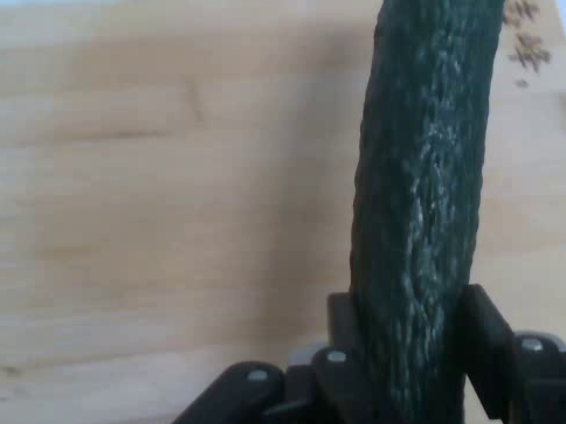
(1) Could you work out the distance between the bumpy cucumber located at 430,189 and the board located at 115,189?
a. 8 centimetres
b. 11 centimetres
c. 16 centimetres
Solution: c
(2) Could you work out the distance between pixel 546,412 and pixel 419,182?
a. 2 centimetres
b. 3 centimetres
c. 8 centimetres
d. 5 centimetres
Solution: c
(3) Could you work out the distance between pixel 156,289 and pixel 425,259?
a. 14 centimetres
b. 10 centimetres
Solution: a
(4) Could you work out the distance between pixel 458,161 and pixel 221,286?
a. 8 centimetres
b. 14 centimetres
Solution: b
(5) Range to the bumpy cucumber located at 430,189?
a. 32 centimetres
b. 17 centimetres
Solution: b
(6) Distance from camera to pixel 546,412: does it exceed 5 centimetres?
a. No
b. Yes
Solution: b
